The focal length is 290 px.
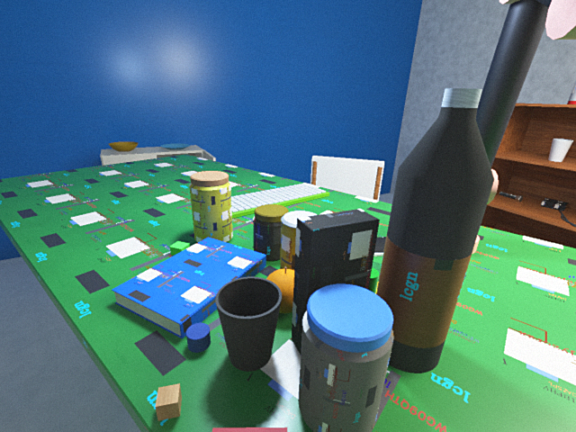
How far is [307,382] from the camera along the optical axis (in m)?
0.264

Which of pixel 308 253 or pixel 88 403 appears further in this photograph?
pixel 88 403

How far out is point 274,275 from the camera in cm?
42.2

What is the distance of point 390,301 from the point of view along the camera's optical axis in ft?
1.091

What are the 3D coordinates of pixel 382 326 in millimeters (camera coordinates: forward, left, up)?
(238, -78, -90)

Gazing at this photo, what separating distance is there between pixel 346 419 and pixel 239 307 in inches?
6.80

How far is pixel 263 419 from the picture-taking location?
29.0cm

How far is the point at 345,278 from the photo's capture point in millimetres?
334

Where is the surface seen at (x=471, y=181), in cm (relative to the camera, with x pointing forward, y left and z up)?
(25.8, -16.3, 3.1)

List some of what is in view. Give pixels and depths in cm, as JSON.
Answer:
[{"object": "bottle", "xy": [434, 230], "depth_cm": 27.9}, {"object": "block", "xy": [168, 401], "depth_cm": 28.3}, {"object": "jar", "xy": [211, 205], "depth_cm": 58.2}, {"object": "cylinder", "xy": [198, 337], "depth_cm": 35.7}]

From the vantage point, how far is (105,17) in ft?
6.438

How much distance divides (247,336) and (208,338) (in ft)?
0.281

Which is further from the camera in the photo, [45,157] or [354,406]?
[45,157]

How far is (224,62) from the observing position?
241.7cm

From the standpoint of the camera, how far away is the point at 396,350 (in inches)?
13.47

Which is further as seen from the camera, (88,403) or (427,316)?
(88,403)

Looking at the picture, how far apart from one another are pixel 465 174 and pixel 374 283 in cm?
20.4

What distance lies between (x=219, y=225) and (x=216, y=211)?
1.30 inches
